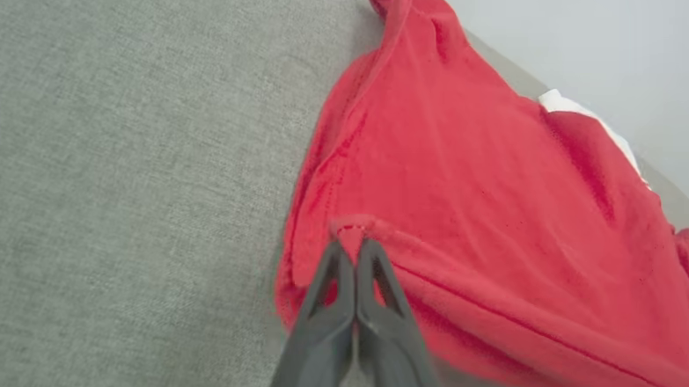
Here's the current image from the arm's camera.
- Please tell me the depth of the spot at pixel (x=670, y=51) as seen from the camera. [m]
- about 0.682 metres
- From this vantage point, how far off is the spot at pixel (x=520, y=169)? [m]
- about 0.299 metres
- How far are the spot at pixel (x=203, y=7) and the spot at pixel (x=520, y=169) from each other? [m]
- about 0.222 metres
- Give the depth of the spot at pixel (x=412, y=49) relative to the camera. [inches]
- about 11.5 inches
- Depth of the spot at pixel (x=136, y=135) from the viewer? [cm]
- about 16.3 centimetres
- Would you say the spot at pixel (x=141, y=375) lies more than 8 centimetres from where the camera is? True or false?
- true
